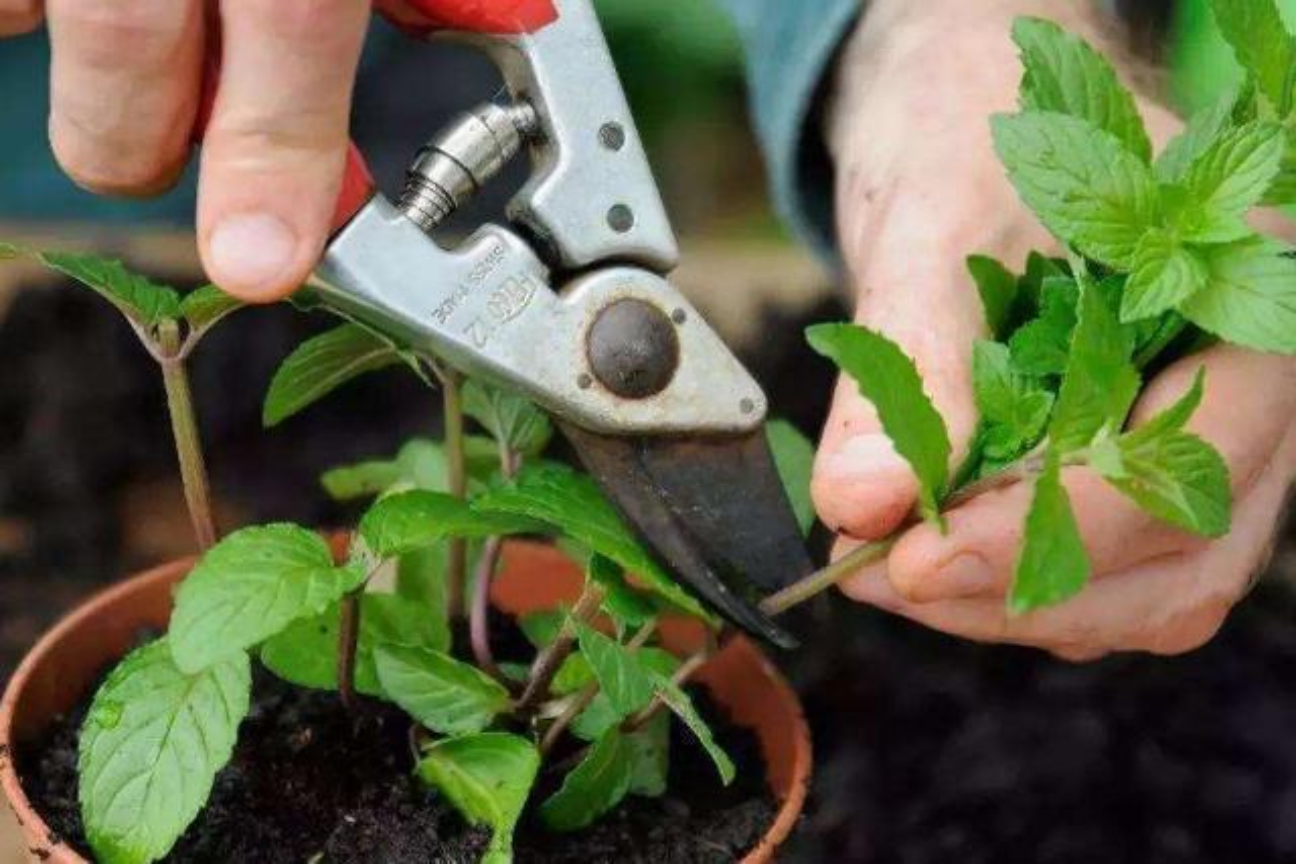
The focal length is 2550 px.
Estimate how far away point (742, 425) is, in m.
0.396
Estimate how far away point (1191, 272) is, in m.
0.359
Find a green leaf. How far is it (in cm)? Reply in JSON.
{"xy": [584, 525], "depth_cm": 37.5}
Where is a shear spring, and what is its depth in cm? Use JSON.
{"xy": [464, 160], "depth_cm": 37.8}
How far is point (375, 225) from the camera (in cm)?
36.9
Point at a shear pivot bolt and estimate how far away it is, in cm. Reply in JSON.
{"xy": [632, 349], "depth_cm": 38.4}
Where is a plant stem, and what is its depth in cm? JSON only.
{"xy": [889, 541], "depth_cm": 38.3}
